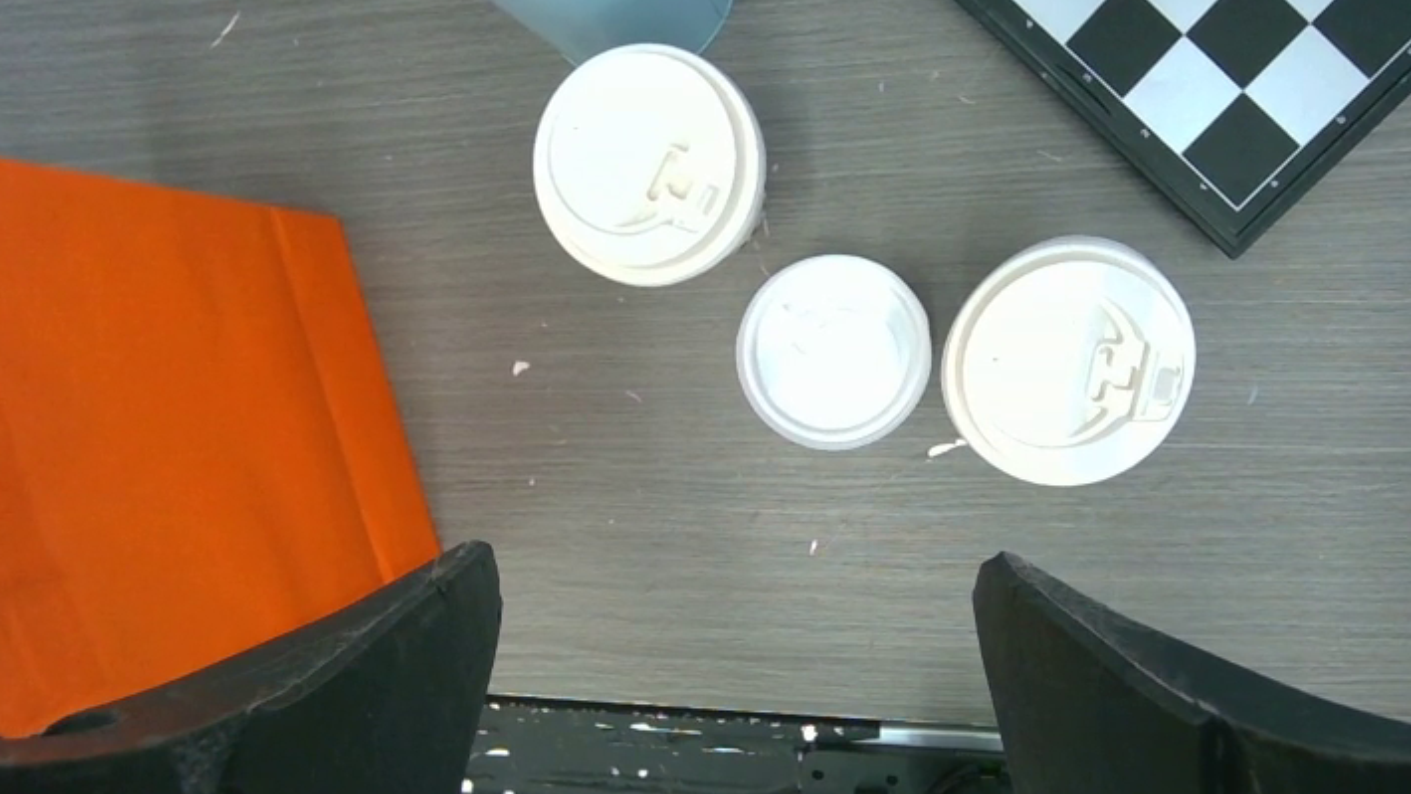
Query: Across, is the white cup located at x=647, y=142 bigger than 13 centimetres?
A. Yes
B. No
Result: B
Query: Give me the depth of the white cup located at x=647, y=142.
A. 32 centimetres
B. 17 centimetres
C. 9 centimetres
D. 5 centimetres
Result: A
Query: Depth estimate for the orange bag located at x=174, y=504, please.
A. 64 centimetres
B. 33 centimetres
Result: B
